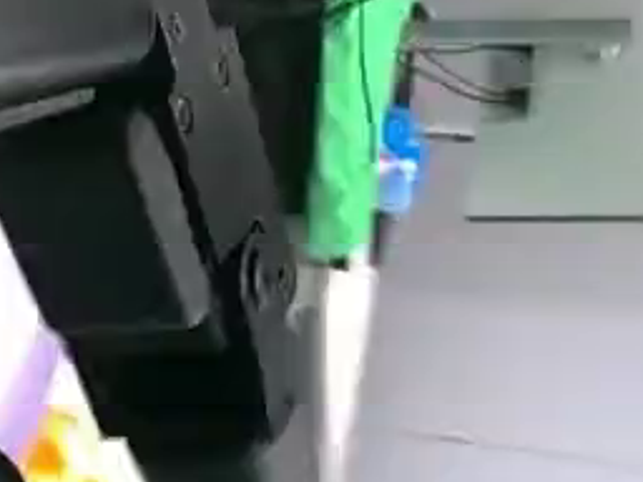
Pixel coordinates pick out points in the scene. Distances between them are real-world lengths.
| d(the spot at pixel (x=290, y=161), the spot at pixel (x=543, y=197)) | 0.54 metres |
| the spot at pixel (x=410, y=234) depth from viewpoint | 2.27 metres |
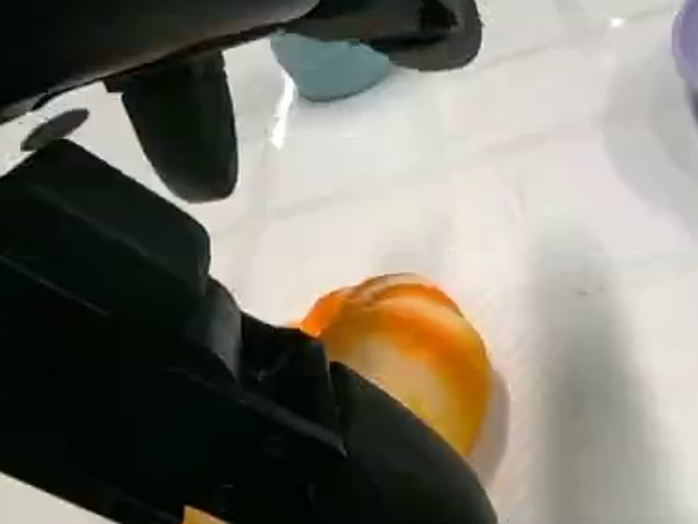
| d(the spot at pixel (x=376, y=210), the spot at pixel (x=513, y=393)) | 0.12 metres |
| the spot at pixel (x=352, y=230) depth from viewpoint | 0.32 metres |
